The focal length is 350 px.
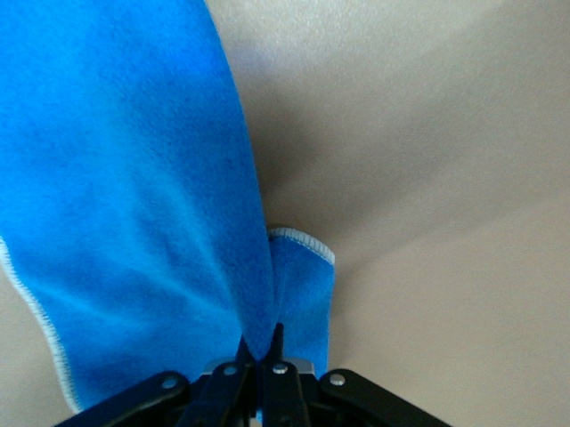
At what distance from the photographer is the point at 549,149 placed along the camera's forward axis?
16.3 cm

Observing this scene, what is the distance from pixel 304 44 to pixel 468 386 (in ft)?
0.760

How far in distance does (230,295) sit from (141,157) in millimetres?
65

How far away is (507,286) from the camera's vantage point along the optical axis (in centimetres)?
19.4

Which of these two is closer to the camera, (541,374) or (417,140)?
(417,140)

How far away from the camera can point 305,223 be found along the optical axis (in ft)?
0.569

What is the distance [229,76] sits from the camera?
0.123 metres

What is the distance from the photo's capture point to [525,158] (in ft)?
0.539

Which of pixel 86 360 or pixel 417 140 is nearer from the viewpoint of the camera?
pixel 417 140

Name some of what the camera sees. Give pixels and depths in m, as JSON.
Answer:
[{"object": "cloth", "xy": [134, 197], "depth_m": 0.147}]

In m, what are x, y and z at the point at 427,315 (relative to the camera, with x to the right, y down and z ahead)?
(0.082, 0.059, 0.200)

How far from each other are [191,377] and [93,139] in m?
0.128

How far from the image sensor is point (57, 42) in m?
0.125

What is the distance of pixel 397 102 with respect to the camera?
0.496 feet

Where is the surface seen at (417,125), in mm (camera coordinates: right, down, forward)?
(59, -40, 156)

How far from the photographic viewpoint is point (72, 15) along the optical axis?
0.121 meters

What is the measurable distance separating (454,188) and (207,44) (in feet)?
0.423

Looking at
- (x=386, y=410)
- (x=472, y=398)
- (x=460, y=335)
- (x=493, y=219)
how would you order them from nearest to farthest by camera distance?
1. (x=386, y=410)
2. (x=493, y=219)
3. (x=460, y=335)
4. (x=472, y=398)
